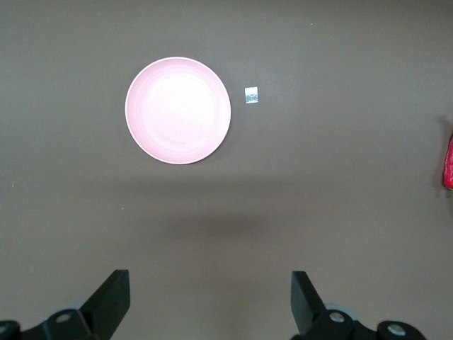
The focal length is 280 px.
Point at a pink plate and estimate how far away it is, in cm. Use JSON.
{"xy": [178, 109], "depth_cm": 53.5}
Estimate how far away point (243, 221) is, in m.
0.58
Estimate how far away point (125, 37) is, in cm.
51.7
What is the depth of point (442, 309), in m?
0.63
